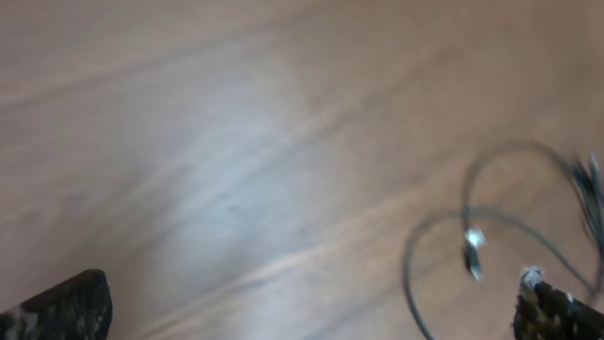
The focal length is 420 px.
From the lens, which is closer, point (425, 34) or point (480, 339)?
point (480, 339)

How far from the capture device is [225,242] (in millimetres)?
370

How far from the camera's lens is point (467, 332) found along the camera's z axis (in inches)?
16.49

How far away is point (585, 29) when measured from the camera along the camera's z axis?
52.1 centimetres

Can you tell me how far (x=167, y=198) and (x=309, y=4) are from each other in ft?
0.77

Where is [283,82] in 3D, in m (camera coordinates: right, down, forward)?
(-0.018, -0.084, 0.403)

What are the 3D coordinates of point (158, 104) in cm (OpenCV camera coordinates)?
(-12.5, -5.7, 37.0)

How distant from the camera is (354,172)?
410 millimetres

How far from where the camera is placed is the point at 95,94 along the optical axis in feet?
1.18

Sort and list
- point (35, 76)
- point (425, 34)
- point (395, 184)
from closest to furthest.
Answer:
1. point (35, 76)
2. point (395, 184)
3. point (425, 34)

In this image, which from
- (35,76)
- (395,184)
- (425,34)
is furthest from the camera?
(425,34)

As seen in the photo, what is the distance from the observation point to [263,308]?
371 millimetres

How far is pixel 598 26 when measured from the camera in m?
0.53

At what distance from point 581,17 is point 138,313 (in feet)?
2.00

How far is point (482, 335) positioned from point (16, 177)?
17.36 inches

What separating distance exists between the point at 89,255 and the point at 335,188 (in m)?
0.21

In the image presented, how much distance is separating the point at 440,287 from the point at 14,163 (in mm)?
389

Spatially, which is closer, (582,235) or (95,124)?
(95,124)

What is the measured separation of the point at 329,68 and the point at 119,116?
199 mm

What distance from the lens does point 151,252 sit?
1.161 feet

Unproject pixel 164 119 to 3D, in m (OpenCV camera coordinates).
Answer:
(-0.119, -0.044, 0.370)

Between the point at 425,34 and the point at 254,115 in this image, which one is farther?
the point at 425,34

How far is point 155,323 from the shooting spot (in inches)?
13.69
